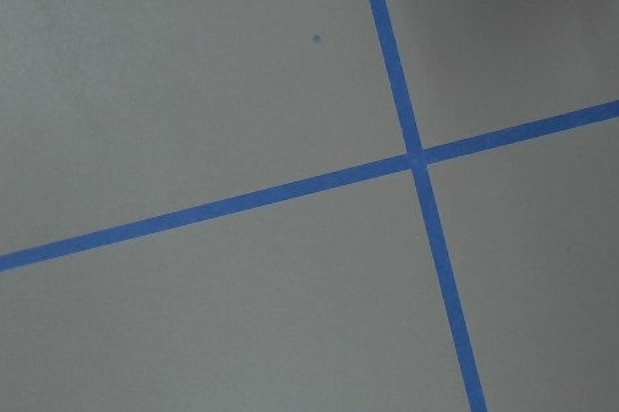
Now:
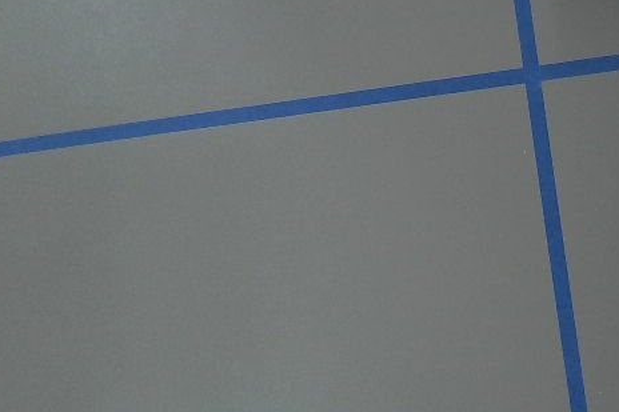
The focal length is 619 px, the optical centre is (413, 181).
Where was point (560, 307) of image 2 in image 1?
[470, 388]
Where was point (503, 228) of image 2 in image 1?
[405, 316]
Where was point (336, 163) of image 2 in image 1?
[233, 268]
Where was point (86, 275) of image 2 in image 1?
[2, 403]
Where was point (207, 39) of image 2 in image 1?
[91, 156]
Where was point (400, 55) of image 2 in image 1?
[284, 153]
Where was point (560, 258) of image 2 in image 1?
[465, 339]
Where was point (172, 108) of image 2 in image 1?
[65, 230]
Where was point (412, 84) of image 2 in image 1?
[299, 181]
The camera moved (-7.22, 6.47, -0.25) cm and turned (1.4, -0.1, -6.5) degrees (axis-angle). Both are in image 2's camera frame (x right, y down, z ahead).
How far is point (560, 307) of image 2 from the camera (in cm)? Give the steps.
In image 1: (470, 388)
Lens distortion: small
With the camera's turn undone = (470, 388) rotated by (-1.4, 0.1, 6.5) degrees = (447, 410)
Disparity in x = 447 − 560 = -113 px
Pixels from centre = 447 − 413 = 34 px
Depth = (focal length × move right − pixels from centre × move ahead) / disparity = (619 × (-7.22) − 34 × (-0.25)) / (-113) = (-4469.18 − (-8.5)) / (-113) = -4460.68 / (-113) = 39.5 cm
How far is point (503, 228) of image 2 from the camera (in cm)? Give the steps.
In image 1: (405, 316)
Lens distortion: small
With the camera's turn undone = (405, 316) rotated by (-1.4, 0.1, 6.5) degrees = (390, 330)
Disparity in x = 390 − 503 = -113 px
Pixels from centre = 390 − 413 = -23 px
Depth = (focal length × move right − pixels from centre × move ahead) / disparity = (619 × (-7.22) − (-23) × (-0.25)) / (-113) = (-4469.18 − 5.75) / (-113) = -4474.93 / (-113) = 39.6 cm
